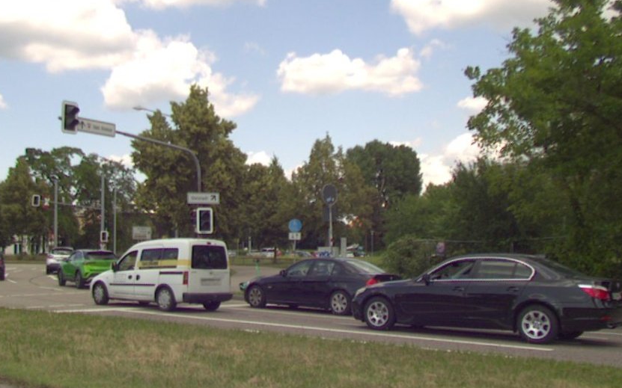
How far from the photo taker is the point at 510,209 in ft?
87.7

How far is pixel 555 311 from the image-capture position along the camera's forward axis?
12.5 metres

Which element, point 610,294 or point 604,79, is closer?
point 610,294

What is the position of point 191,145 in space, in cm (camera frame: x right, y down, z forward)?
(-676, -266, 4162)

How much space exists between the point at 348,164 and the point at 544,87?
1330 inches

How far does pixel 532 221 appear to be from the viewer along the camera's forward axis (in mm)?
26600

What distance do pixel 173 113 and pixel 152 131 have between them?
248cm

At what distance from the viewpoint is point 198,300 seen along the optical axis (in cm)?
1660

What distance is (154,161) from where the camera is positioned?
125ft

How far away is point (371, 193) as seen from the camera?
51.7 metres

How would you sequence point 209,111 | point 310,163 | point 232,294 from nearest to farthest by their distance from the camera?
point 232,294 → point 209,111 → point 310,163

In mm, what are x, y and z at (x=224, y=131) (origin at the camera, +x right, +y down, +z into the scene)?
(-4988, -3408, 41920)

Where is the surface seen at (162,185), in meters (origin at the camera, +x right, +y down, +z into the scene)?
(-7.62, -0.40, 37.59)

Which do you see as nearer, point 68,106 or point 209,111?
point 68,106

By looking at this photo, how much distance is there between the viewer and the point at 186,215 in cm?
3941

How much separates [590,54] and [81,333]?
12.8 meters

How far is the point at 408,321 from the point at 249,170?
1062 inches

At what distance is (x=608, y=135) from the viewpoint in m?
21.1

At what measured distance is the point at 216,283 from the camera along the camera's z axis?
55.4 ft

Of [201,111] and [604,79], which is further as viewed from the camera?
[201,111]

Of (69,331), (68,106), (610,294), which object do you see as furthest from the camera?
(68,106)

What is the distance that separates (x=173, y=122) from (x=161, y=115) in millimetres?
2083

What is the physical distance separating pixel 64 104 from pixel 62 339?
47.2 ft
